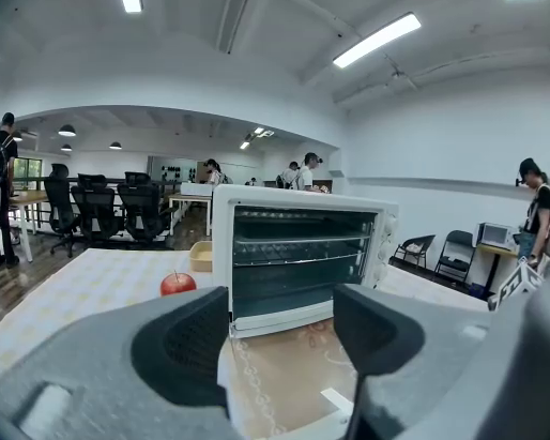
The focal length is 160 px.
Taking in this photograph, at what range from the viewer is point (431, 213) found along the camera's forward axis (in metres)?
1.887

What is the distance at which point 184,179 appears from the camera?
4.356m

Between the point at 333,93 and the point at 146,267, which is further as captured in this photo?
the point at 333,93

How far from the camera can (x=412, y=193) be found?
7.068ft

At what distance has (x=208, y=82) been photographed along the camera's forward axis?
2027mm

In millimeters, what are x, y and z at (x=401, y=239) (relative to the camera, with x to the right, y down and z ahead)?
(2230, 371, 2386)

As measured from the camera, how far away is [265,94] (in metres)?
2.441

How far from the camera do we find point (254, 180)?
498.7cm

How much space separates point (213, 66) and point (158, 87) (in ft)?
3.145

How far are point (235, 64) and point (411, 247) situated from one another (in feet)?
13.618

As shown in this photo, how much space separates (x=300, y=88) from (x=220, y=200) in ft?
11.812

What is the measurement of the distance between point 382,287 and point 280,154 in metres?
5.073

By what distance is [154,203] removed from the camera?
1645mm

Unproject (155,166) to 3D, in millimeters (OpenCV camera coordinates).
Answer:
(-3448, -1488, 3924)

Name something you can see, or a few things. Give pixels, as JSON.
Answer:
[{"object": "door", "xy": [295, 366]}]

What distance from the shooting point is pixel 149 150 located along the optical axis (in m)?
3.651

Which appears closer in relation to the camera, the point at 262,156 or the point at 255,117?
the point at 255,117

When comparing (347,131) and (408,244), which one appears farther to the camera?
(347,131)
